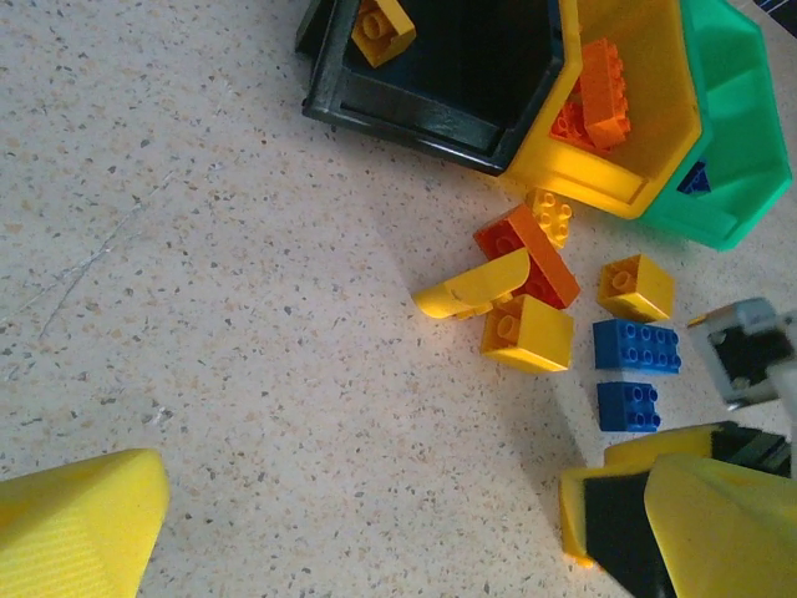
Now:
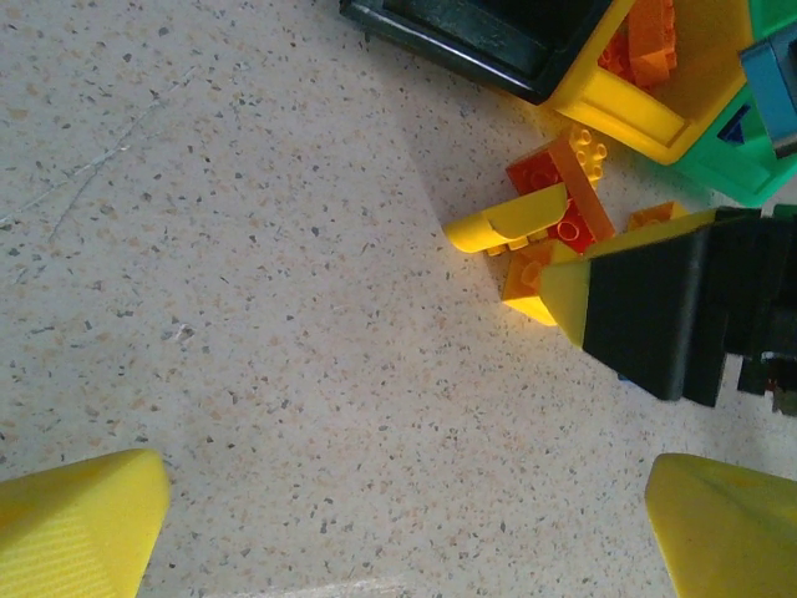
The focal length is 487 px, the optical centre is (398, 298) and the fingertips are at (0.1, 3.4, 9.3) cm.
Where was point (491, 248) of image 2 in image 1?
[459, 313]
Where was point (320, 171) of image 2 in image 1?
[291, 254]
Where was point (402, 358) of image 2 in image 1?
[376, 424]
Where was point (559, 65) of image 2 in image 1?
[511, 142]
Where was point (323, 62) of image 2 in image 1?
[292, 155]
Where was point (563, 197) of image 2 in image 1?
[525, 261]
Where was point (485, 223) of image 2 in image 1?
[448, 294]
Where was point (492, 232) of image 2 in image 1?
[456, 301]
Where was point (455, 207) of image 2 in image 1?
[424, 276]
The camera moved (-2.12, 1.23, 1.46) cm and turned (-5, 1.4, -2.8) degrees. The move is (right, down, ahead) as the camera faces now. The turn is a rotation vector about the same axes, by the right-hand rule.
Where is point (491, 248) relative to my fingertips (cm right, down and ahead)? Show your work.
Match in image 1: (459, 313)
Lens distortion: small
Corrected for the turn = (459, 313) rotated by (5, -1.4, 2.8) degrees = (447, 273)
Disparity in x = 447 − 491 = -44 px
Pixels from centre = 447 − 398 = 49 px
Depth = (focal length × move right − pixels from centre × move ahead) / disparity = (487 × (-2.12) − 49 × 1.46) / (-44) = (-1032.44 − 71.54) / (-44) = -1103.98 / (-44) = 25.1 cm
Right of the camera = (x − centre x) × depth / focal length = (491 − 398) × 25.1 / 487 = 4.8 cm
Down from the camera = (y − centre y) × depth / focal length = (248 − 298) × 25.1 / 487 = -2.6 cm
Offset = (right, down, depth) − fingertips = (4.8, -2.6, 25.1) − (0.1, 3.4, 9.3) = (4.7, -6.0, 15.8) cm
Between the fingers? no
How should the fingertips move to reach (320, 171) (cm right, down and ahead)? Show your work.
Match in image 1: (291, 254)
Lens distortion: small
Corrected for the turn = (291, 254) rotated by (5, -1.4, 2.8) degrees = (280, 205)
Disparity in x = 280 − 320 = -40 px
Pixels from centre = 280 − 398 = -118 px
Depth = (focal length × move right − pixels from centre × move ahead) / disparity = (487 × (-2.12) − (-118) × 1.46) / (-40) = (-1032.44 − (-172.28)) / (-40) = -860.16 / (-40) = 21.5 cm
Right of the camera = (x − centre x) × depth / focal length = (320 − 398) × 21.5 / 487 = -3.4 cm
Down from the camera = (y − centre y) × depth / focal length = (171 − 298) × 21.5 / 487 = -5.6 cm
Offset = (right, down, depth) − fingertips = (-3.4, -5.6, 21.5) − (0.1, 3.4, 9.3) = (-3.5, -9.0, 12.2) cm
Between the fingers? no
